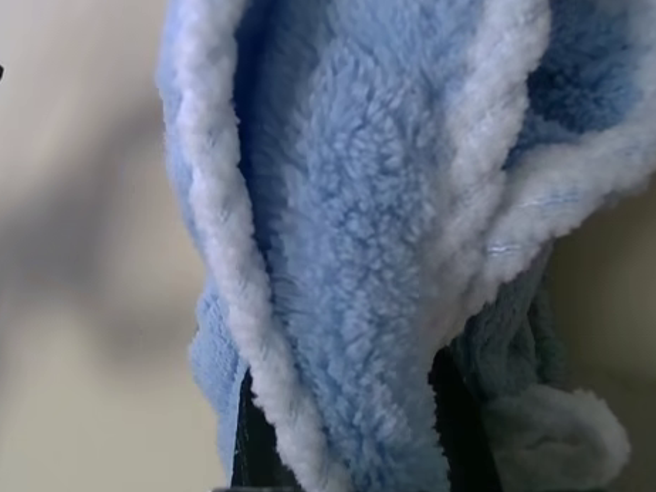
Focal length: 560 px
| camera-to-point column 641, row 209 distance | 105 millimeters. |
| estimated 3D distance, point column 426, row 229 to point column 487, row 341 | 28 millimeters. |
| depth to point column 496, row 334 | 92 millimeters. |
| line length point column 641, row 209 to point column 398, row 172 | 59 millimeters. |
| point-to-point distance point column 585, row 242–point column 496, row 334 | 33 millimeters. |
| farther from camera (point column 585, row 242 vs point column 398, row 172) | Point column 585, row 242. |
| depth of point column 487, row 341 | 92 millimeters. |
